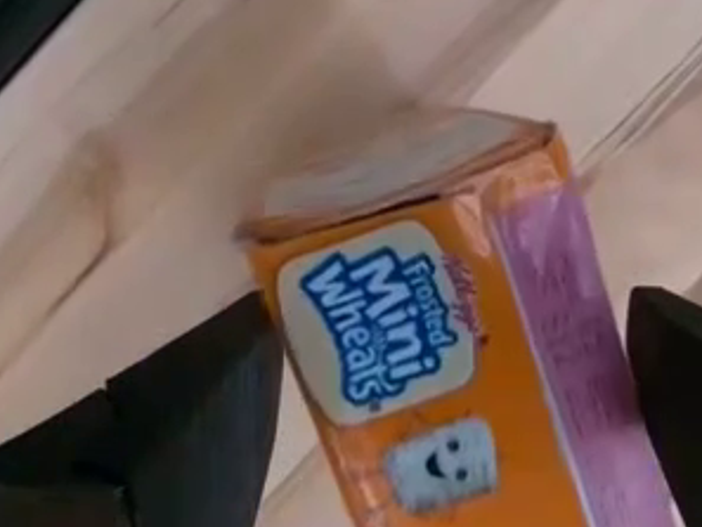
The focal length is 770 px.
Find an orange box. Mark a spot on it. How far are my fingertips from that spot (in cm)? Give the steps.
Where the fingertips would meet: at (467, 319), depth ≈ 10.9 cm
Orange box: at (417, 242), depth ≈ 9.7 cm
Ahead = object depth - fingertip depth = 9.7 - 10.9 = -1.2 cm
Right of the fingertips ≈ -0.8 cm
Down from the fingertips ≈ -1.2 cm
Straight-line distance = √(ahead² + right² + down²) = √((-1.2)² + (-0.8)² + (-1.2)²) = 1.9 cm
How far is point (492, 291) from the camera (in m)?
0.098
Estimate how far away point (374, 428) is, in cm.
9.8
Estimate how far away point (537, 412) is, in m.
0.099
